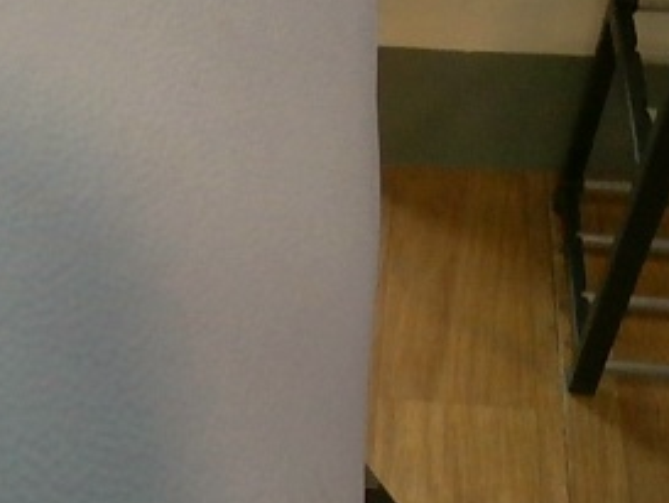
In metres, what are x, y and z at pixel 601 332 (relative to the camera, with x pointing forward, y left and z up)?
(0.614, -0.159, -0.049)

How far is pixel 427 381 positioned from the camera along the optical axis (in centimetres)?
64.3

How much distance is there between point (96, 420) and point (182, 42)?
2.6 cm

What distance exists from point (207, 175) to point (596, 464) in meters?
0.59

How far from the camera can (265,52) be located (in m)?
0.07

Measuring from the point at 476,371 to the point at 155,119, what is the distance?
0.60 m

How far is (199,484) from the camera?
64mm

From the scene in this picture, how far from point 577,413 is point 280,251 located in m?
0.59

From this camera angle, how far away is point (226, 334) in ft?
0.21

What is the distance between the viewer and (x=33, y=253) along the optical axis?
0.06 metres

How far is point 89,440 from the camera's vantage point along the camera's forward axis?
5.9 centimetres

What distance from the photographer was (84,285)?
2.35 inches

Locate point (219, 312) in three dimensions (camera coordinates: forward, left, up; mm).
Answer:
(65, 8, -4)

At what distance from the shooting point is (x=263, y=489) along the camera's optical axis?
68mm

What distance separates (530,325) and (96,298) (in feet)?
2.08

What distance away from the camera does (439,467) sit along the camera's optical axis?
1.982 feet

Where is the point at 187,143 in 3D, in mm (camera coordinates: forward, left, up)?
(65, 10, 7)
